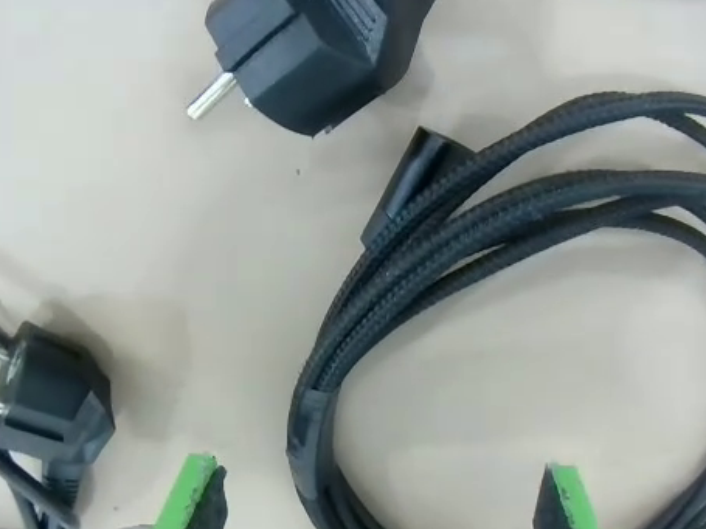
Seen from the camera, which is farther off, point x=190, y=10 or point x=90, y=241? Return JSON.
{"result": "point x=90, y=241"}
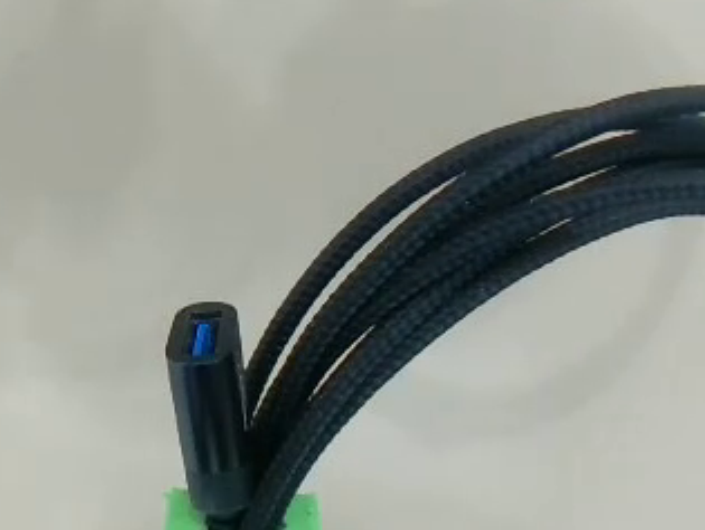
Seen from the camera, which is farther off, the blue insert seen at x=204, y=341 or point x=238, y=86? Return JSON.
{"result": "point x=238, y=86"}
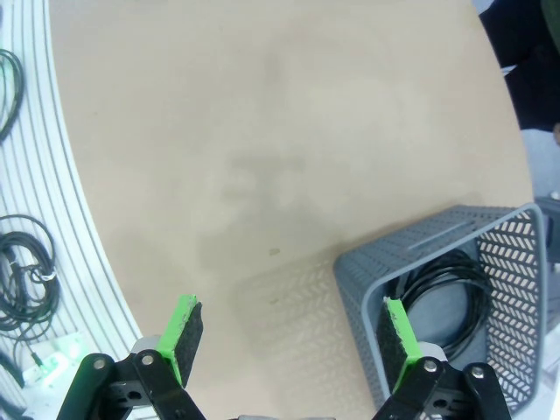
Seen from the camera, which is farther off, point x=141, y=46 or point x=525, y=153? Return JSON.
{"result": "point x=525, y=153"}
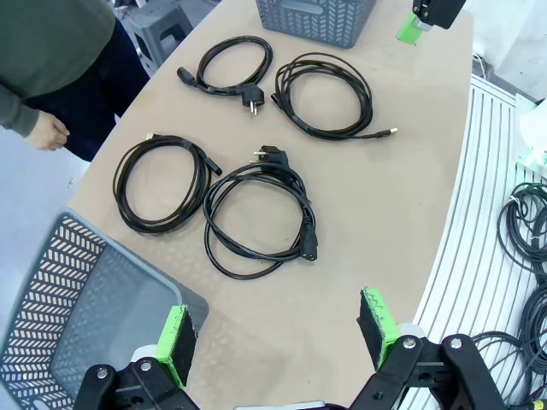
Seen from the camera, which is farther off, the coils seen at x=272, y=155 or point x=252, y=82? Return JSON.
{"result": "point x=252, y=82"}
